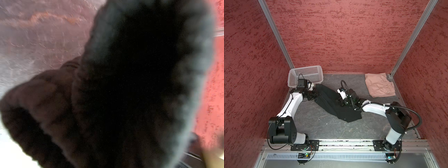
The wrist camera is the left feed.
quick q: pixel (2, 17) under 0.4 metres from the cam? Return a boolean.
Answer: true
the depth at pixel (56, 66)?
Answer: ~20.6 centimetres
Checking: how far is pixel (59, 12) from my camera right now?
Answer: ~20.1 centimetres
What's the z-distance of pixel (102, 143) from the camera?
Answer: ~6.9 centimetres
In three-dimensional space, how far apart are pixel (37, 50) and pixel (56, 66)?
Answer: ~3.7 centimetres
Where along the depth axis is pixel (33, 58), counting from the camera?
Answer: ~18.1 centimetres
